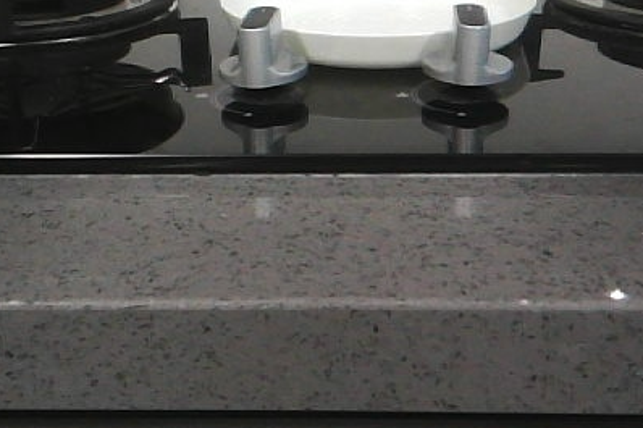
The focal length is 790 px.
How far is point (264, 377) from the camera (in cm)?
24.2
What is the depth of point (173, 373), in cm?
24.2
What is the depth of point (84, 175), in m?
0.31
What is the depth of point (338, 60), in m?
0.40
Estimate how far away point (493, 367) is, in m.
0.24
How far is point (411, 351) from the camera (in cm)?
23.7
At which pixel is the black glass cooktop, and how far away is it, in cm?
(199, 94), 84.2 cm
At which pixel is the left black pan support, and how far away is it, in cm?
(151, 21), 49.3 cm
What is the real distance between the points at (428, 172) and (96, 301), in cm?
13.5
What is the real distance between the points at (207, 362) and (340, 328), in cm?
4.2
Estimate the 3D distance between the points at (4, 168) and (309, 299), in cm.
15.3
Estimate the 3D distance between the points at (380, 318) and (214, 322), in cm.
4.9
